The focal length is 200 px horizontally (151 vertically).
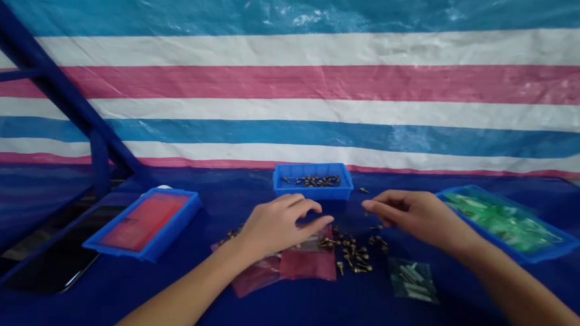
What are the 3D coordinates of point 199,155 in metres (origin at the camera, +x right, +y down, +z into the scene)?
(-0.223, -0.023, 0.498)

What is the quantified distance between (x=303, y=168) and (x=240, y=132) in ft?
0.58

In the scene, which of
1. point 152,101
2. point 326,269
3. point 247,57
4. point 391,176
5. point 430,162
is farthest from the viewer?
point 391,176

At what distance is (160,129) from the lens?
1.477ft

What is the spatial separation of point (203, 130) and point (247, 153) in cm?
12.4

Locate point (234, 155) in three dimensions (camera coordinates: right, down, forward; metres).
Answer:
(-0.143, -0.027, 0.515)

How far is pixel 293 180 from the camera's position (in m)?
0.44

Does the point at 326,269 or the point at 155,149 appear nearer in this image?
the point at 326,269

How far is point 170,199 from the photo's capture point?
358 mm

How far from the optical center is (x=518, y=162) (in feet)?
1.42

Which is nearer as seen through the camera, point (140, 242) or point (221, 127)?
point (140, 242)

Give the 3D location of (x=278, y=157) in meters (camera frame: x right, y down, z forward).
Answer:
(-0.030, -0.019, 0.514)

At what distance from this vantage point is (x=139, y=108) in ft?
1.38

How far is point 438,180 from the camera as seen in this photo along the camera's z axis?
492 mm

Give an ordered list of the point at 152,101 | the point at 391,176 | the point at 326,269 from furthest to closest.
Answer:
the point at 391,176 > the point at 152,101 > the point at 326,269

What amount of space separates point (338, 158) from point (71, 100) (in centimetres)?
55.5

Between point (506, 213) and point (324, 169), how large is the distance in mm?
301

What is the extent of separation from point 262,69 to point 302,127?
0.525 ft

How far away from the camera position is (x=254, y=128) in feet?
1.48

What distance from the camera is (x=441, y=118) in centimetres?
40.1

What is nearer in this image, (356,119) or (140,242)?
(140,242)

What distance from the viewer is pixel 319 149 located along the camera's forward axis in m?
0.49

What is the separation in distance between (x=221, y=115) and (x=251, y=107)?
6.9 cm
